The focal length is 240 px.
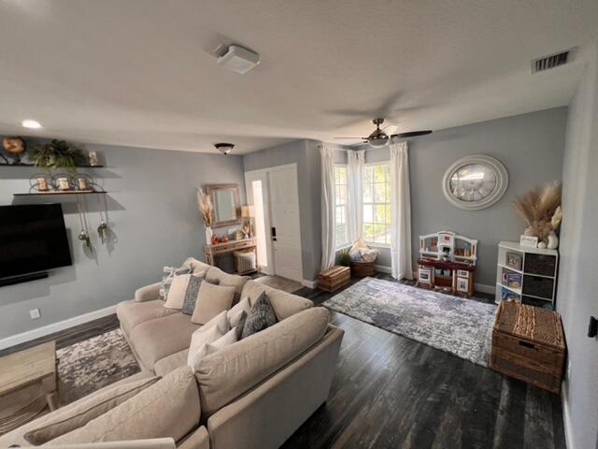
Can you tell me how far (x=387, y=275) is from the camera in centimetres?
475

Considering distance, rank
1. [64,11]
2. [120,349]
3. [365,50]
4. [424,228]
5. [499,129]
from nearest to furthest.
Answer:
[64,11], [365,50], [120,349], [499,129], [424,228]

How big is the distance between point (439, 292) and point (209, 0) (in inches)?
172

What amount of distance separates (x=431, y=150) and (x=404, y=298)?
2.48 meters

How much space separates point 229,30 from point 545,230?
3.95m

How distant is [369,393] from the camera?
2047mm

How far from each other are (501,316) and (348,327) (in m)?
1.57

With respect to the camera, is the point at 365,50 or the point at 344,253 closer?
the point at 365,50

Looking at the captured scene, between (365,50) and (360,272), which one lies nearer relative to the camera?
(365,50)

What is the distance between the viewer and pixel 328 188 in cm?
432

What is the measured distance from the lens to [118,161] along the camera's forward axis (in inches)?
148

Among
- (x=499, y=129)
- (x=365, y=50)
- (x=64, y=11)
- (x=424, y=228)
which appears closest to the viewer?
(x=64, y=11)

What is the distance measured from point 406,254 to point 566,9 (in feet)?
12.1

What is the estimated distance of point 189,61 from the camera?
1554 millimetres

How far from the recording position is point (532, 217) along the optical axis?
3.11 meters

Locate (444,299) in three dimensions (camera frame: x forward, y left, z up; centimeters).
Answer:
(359, -216, -112)

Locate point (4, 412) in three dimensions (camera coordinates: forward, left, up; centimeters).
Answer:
(182, 222, -142)

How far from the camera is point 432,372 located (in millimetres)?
2246

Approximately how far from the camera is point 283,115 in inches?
107

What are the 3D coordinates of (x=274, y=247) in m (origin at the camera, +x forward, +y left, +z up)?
(4.96, 0.51, -0.47)

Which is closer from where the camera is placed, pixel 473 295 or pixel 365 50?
pixel 365 50

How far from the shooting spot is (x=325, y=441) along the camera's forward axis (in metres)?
1.66

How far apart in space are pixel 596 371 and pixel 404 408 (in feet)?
3.97
